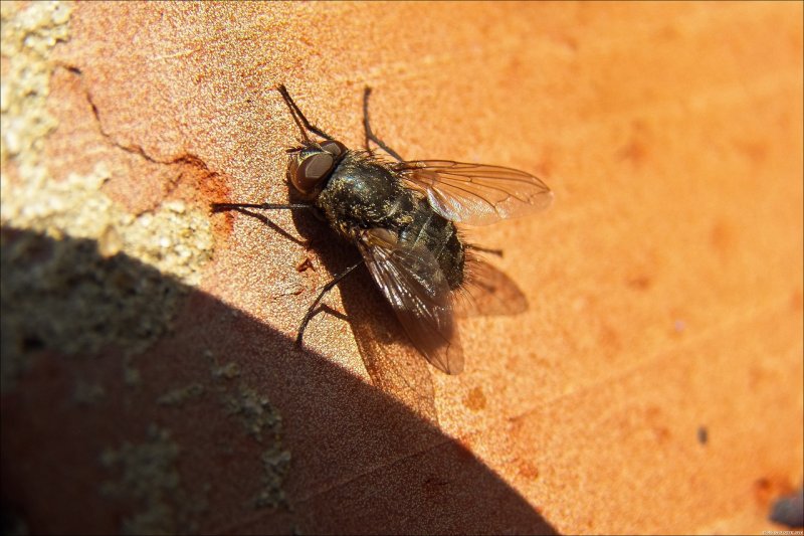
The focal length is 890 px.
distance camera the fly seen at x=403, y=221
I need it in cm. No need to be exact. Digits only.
3
